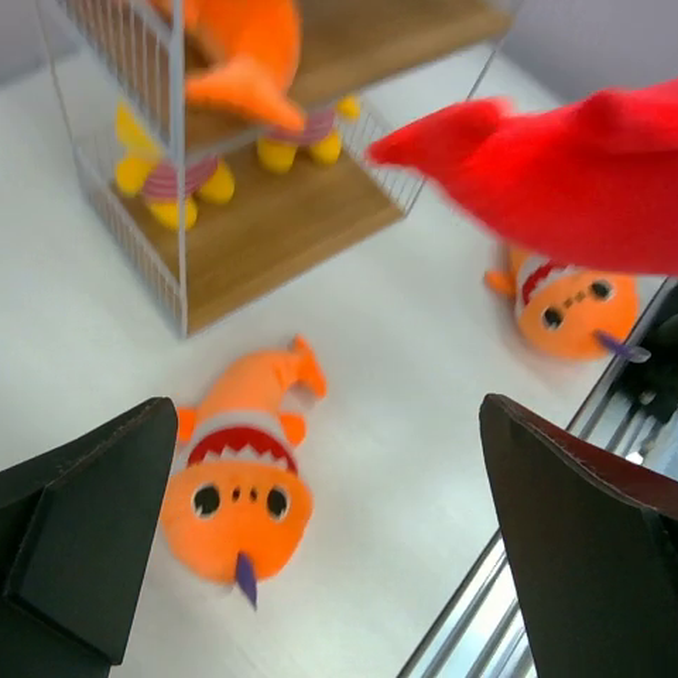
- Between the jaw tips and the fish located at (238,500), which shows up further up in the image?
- the jaw tips
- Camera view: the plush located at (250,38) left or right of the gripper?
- left
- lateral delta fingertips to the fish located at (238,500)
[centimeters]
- left by 6.1cm
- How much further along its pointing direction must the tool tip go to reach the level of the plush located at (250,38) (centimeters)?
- 23.0cm
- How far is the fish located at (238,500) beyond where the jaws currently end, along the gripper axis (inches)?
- 3.2in
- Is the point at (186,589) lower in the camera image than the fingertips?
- yes
